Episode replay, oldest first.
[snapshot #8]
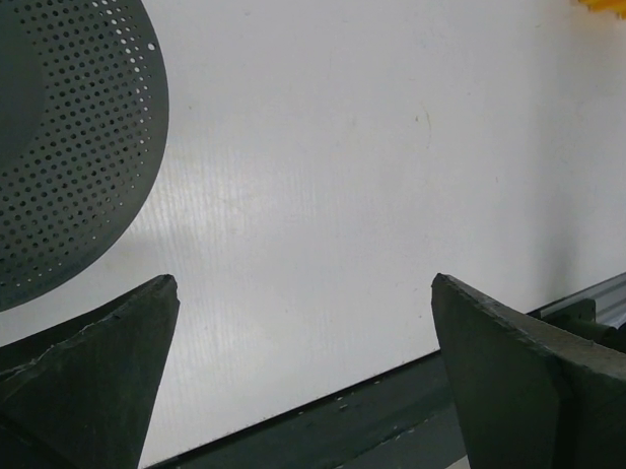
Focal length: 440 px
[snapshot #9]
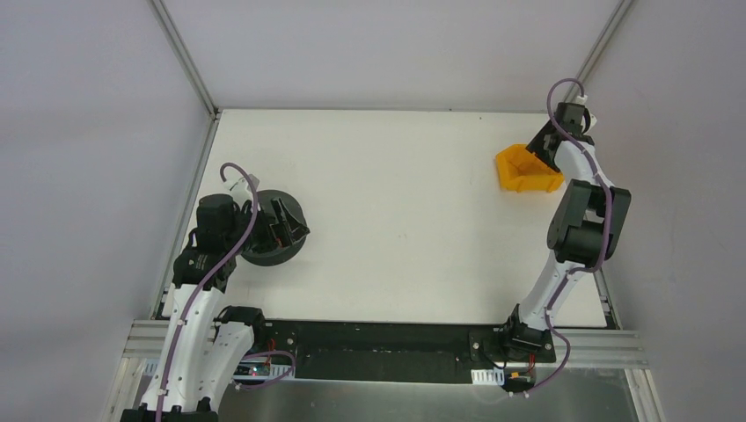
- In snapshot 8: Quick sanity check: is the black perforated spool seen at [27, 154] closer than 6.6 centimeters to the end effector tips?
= No.
